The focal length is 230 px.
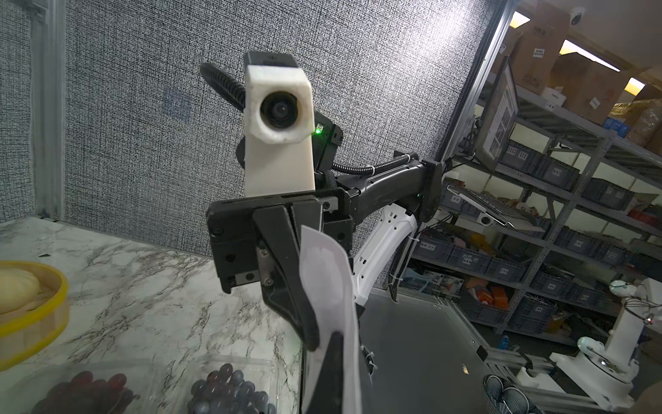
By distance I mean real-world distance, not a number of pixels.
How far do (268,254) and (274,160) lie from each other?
0.06 meters

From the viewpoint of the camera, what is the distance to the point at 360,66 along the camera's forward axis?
607 mm

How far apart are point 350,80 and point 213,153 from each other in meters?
0.41

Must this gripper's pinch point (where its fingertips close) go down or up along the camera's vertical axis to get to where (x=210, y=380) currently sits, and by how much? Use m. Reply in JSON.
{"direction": "down", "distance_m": 0.159}

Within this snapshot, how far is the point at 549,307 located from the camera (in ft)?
7.27

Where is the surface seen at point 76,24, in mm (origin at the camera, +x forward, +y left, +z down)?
(513, 582, -387)

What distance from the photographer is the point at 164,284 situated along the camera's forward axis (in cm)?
50.0

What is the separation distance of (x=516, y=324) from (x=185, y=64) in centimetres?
301.6

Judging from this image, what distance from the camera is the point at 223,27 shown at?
54.9 centimetres

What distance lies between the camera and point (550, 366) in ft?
2.21

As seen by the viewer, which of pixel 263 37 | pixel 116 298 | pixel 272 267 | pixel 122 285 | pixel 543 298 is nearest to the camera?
pixel 272 267

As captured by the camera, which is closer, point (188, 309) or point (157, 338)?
point (157, 338)

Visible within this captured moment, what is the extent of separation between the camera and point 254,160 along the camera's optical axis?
0.456 feet

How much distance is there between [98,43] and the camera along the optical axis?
0.53m

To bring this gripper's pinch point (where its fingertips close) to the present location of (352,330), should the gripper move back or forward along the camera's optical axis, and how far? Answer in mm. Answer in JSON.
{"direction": "back", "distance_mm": 25}

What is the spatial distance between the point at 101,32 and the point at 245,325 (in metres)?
0.70

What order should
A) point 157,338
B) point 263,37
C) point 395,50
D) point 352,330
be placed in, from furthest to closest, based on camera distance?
point 395,50
point 263,37
point 157,338
point 352,330

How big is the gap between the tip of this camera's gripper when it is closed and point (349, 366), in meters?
0.03

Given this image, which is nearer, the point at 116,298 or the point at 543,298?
the point at 116,298

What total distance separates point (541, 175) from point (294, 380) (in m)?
2.30

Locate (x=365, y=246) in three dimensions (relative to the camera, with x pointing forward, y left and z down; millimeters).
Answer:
(442, -51, 64)

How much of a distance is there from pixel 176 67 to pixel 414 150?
657 millimetres

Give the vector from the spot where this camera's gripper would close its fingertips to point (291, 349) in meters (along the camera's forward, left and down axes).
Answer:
(0.370, 0.095, 0.210)

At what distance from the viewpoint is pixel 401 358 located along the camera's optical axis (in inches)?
21.47

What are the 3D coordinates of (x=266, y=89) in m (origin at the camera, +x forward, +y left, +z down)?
(0.116, 0.036, -0.057)

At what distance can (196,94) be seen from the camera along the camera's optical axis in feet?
1.91
